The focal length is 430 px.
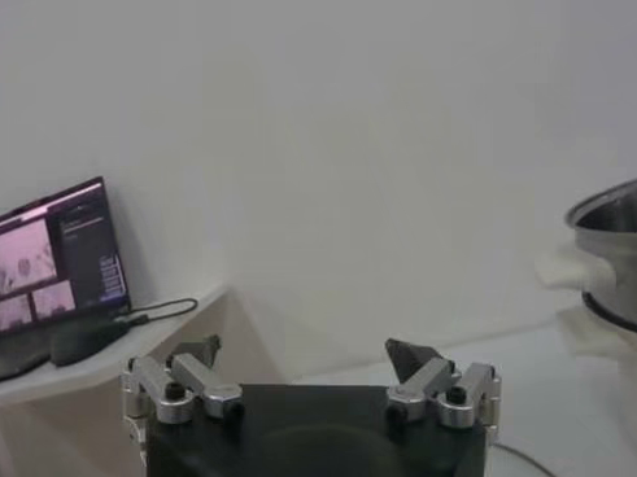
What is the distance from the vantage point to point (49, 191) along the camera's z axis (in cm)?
87.2

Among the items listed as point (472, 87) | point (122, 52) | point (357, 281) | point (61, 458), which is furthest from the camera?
point (61, 458)

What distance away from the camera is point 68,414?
862 mm

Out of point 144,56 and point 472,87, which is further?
point 144,56

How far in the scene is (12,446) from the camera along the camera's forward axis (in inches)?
35.42

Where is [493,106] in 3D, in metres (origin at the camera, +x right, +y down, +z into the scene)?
(0.259, -0.195, 0.658)

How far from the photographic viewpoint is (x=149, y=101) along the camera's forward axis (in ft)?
2.596

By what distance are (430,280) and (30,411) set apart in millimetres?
888

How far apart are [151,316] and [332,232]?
32.6 cm

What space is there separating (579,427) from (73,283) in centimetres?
85.1

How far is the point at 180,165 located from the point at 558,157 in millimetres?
623

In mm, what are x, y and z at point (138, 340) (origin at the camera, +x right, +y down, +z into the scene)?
(-234, 132, 535)

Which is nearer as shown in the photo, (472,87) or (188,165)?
(472,87)

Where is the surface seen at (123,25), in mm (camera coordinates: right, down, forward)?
(-369, -405, 787)

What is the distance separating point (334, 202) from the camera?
2.390ft

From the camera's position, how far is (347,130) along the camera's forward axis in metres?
0.711

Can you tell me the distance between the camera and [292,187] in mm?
743

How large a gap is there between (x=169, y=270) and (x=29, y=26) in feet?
1.911

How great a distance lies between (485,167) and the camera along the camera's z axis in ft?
2.195

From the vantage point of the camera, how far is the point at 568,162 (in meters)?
0.643

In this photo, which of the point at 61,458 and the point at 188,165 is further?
the point at 61,458

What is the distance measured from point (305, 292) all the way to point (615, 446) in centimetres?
46.9

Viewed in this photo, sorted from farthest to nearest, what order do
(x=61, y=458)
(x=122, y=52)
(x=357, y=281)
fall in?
(x=61, y=458) → (x=122, y=52) → (x=357, y=281)
